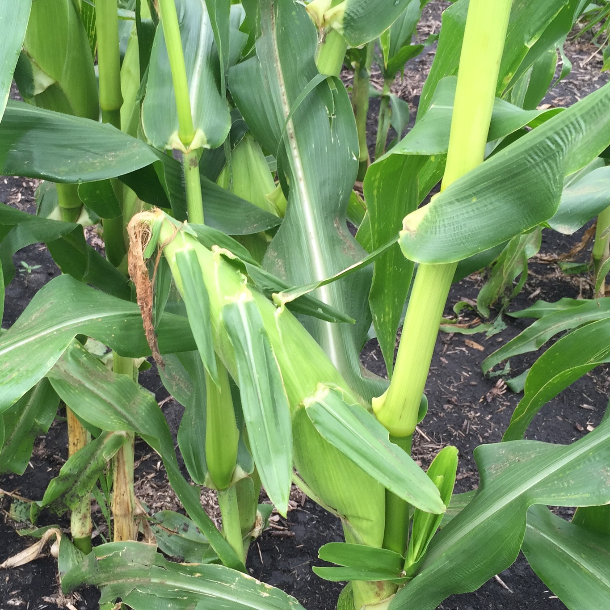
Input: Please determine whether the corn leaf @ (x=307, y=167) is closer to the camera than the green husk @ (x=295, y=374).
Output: No.
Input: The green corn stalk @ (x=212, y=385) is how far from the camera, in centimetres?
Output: 68.2
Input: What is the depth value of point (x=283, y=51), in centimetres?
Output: 75.0
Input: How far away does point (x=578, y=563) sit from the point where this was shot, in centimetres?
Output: 63.1
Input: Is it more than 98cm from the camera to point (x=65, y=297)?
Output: No.
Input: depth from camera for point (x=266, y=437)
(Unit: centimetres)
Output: 50.4
